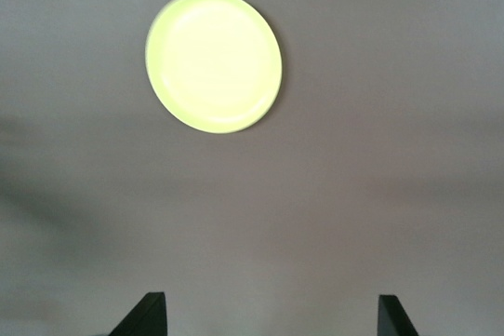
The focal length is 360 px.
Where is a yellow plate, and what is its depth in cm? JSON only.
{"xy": [211, 50], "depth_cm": 49.2}
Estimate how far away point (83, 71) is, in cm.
51.8
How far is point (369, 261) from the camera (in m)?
0.598
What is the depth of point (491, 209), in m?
0.553
